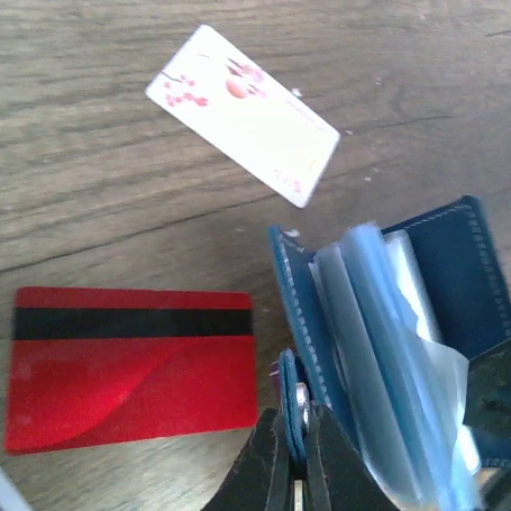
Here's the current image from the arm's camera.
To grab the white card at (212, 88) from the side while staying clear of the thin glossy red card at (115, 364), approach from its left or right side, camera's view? Right.
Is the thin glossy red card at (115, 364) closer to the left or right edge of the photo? Left.
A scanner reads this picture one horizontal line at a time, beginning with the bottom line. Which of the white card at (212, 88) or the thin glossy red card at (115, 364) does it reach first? The thin glossy red card.
